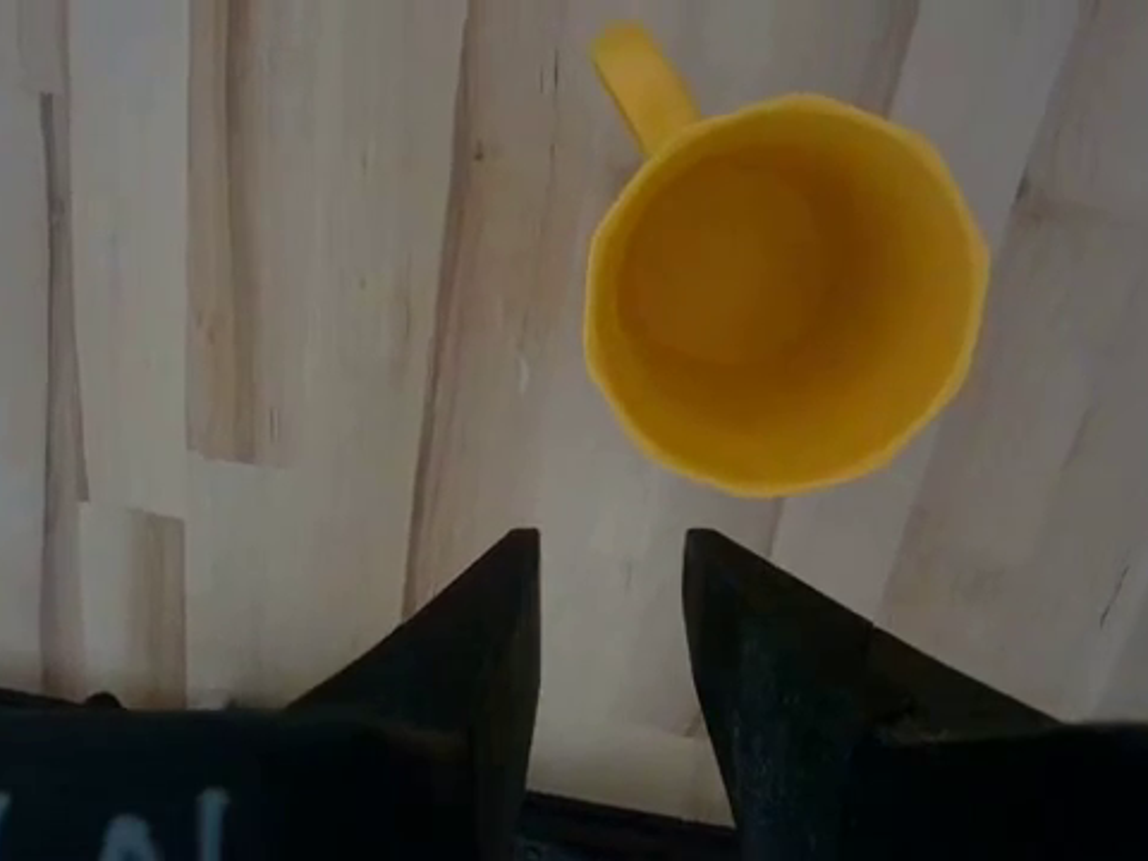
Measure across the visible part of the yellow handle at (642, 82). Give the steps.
Actual span ~ 1.4 cm
Edge pixels: (615, 99), (671, 66)
Span in pixels = sqrt((671 - 615)**2 + (99 - 66)**2) = 65 px
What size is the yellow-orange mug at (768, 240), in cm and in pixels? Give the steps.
Actual span ~ 8.5 cm
Edge pixels: (681, 471), (822, 100)
Span in pixels = sqrt((822 - 681)**2 + (471 - 100)**2) = 397 px
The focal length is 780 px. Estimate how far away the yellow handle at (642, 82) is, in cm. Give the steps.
Depth = focal length * actual span / span in pixels = 780 * 1.4 / 65 = 16.8 cm
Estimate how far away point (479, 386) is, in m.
0.285
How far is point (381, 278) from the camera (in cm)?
27.6
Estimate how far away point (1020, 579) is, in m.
0.290
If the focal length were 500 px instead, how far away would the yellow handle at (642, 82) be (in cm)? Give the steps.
Depth = focal length * actual span / span in pixels = 500 * 1.4 / 65 = 10.8 cm
